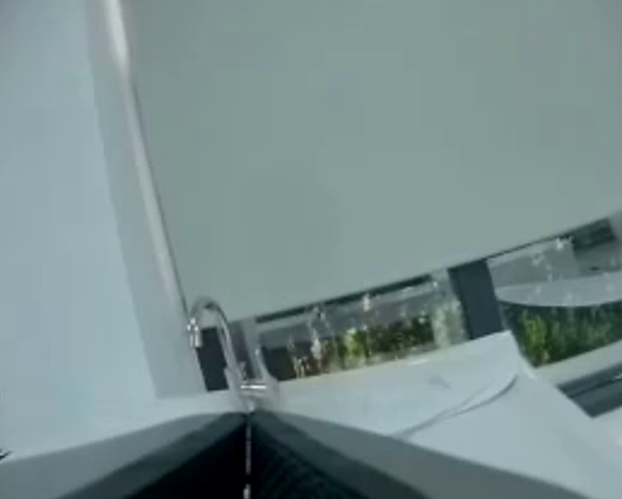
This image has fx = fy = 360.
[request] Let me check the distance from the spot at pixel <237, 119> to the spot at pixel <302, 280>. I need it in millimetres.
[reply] My estimate is 456mm.
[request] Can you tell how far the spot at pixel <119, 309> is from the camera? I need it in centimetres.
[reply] The depth is 80cm.
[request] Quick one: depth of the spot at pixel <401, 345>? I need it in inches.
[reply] 44in, roughly.
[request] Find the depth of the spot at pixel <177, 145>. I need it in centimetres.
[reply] About 95cm.
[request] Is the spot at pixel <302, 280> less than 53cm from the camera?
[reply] nope
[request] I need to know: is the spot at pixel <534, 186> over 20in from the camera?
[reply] yep
